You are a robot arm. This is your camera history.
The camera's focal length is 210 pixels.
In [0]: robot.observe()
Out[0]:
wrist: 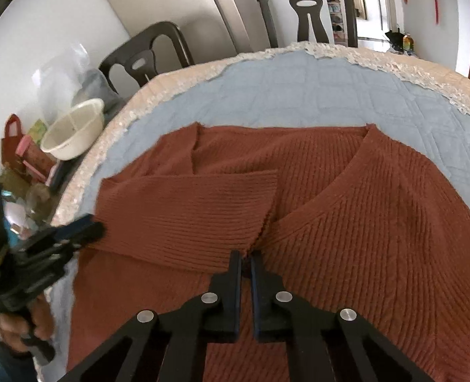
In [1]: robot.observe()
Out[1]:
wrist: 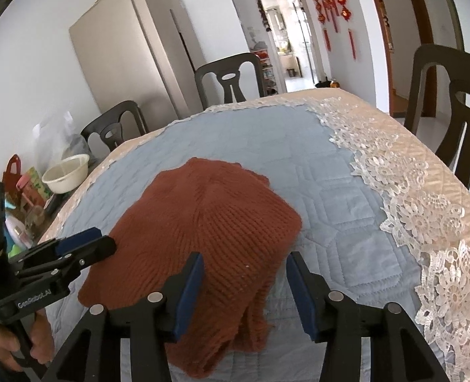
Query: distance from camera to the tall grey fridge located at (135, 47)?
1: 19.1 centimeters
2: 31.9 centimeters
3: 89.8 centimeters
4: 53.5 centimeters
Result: 3
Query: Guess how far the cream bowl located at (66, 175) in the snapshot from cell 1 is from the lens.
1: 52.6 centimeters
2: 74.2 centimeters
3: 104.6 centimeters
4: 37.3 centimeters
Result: 1
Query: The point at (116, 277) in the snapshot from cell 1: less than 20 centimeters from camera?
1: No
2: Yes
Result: 2
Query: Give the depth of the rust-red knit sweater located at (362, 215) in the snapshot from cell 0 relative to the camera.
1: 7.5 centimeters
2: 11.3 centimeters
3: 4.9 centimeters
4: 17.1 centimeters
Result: 2
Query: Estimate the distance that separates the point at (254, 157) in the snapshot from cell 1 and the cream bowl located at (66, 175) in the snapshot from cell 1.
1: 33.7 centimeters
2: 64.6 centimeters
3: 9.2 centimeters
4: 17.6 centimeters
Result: 2
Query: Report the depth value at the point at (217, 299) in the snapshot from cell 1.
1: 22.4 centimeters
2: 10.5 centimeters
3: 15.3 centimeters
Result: 2
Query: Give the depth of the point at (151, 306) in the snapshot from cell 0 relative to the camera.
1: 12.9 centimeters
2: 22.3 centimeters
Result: 1
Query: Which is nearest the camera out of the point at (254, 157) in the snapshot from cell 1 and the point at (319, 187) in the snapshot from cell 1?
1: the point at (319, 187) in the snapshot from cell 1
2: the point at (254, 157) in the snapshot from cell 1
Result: 1
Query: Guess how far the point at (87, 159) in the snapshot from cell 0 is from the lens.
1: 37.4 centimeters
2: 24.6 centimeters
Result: 1
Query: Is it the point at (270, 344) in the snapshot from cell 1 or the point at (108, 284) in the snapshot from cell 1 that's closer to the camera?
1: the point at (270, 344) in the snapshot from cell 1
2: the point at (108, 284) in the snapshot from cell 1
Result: 1
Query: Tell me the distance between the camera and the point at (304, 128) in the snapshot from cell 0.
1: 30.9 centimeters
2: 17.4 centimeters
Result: 2
